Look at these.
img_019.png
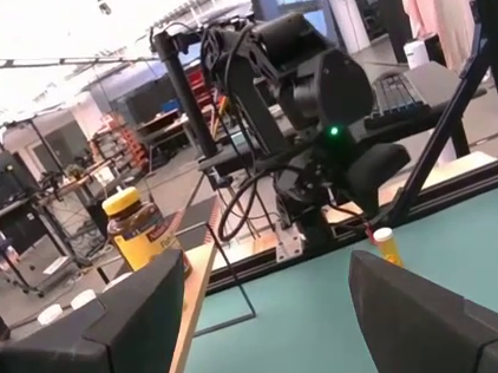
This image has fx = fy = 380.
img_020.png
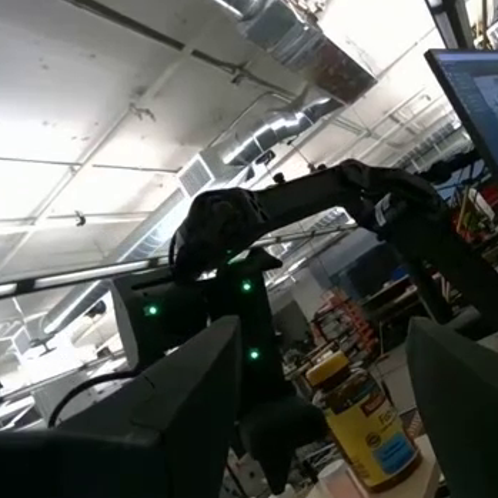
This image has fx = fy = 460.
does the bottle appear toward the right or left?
right
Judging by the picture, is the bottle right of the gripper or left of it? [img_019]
left
